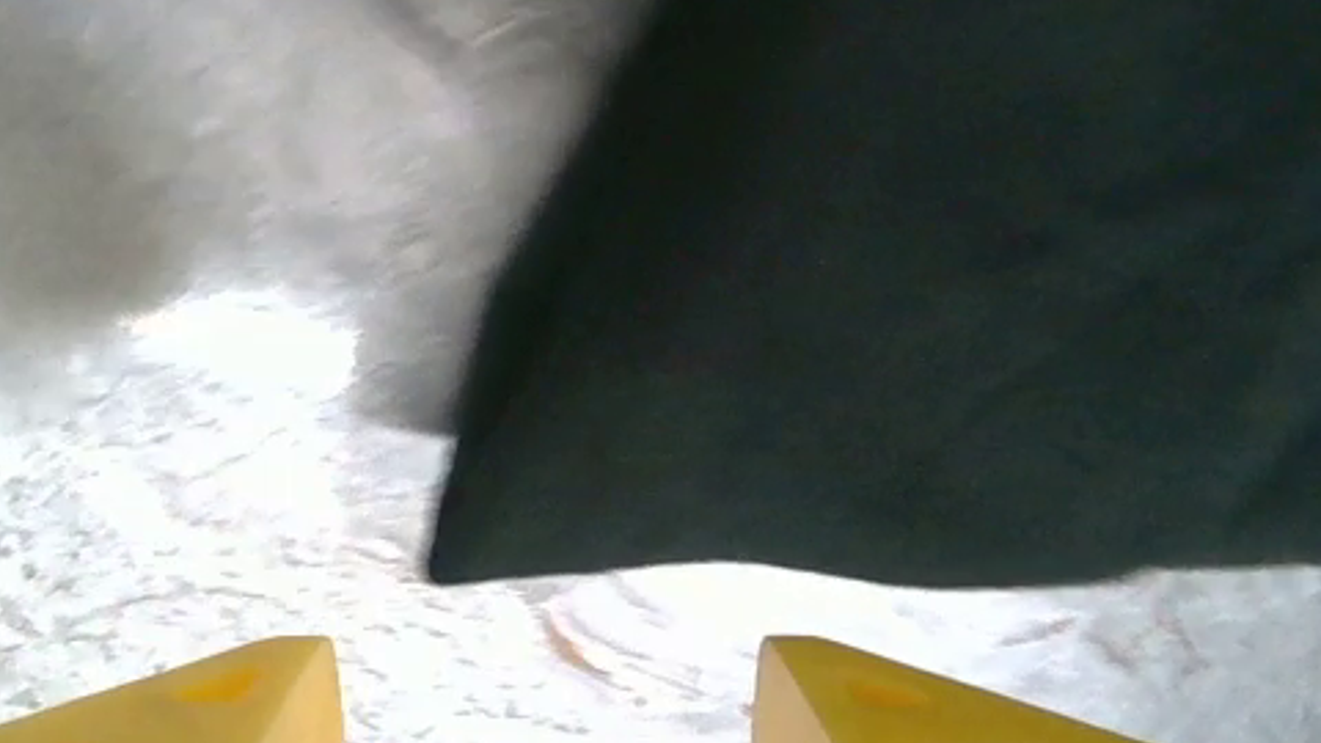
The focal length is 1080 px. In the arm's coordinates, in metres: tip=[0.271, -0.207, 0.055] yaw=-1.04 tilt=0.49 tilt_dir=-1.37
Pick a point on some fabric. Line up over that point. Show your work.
Fabric: at (961, 246)
Going straight down, the gripper lands at: (382, 415)
Offset right in the picture: about 0.068 m
Offset up in the picture: about 0.012 m
Picture right, in the arm's axes = (cos(yaw), sin(yaw)) = (cos(-1.04), sin(-1.04)) = (0.506, -0.862)
Picture up, in the arm's axes = (-sin(yaw), cos(yaw)) = (0.862, 0.506)
Move = offset right * picture right + offset up * picture up = 0.068 * (0.506, -0.862) + 0.012 * (0.862, 0.506) = (0.045, -0.053) m
New position = tip + move = (0.271, -0.207) + (0.045, -0.053) = (0.316, -0.260) m
Distance to move = sqrt(0.045^2 + (-0.053)^2) = 0.070 m
Already lined up (within 0.02 m)? 0.070 >= 0.02, so no
